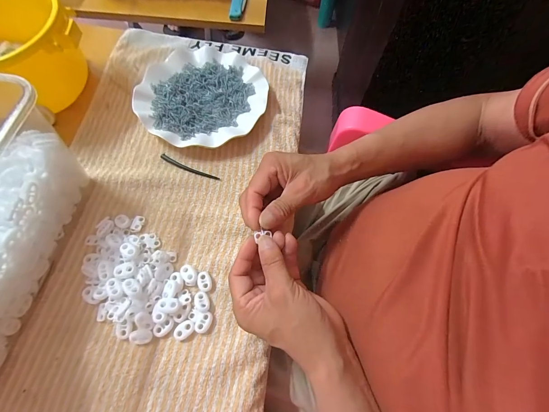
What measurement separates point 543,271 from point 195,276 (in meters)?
0.30

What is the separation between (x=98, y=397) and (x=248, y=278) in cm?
18.5

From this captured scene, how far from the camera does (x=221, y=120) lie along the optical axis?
39.7 centimetres

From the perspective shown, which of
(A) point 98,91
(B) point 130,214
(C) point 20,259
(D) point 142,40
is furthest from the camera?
(D) point 142,40

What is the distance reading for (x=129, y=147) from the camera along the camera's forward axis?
380 mm

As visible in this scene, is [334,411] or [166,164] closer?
[334,411]

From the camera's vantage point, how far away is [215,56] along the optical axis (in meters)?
0.43

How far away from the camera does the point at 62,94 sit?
1.229 feet

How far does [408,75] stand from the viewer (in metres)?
0.58

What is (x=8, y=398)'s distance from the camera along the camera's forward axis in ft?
0.86

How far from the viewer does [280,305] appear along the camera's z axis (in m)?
0.24

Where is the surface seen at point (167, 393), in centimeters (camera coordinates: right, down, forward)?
(-10.5, 18.5, 26.9)

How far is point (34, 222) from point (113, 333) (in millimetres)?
136

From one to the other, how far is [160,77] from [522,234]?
0.47m

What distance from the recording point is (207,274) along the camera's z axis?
0.31 m

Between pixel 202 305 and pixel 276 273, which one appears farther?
pixel 202 305

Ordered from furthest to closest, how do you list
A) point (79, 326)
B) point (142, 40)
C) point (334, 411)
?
point (142, 40)
point (79, 326)
point (334, 411)

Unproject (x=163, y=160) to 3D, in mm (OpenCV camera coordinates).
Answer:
(-151, -62, 373)

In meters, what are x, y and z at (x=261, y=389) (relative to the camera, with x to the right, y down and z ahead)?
(-0.013, 0.185, 0.277)

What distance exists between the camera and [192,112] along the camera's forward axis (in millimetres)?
392

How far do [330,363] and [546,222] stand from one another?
7.34 inches

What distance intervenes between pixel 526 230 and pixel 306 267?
23.6 centimetres

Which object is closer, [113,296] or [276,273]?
[276,273]
